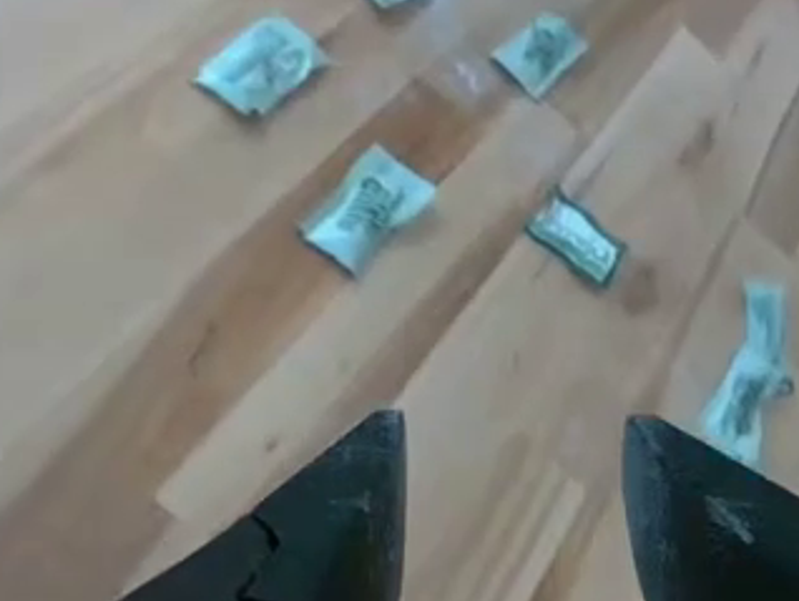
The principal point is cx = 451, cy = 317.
Operator: Identify the green packet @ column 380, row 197 and give its position relative to the camera as x, y, z in mm, using the axes x right, y down, z forward.
Robot: (-30, -51, 349)
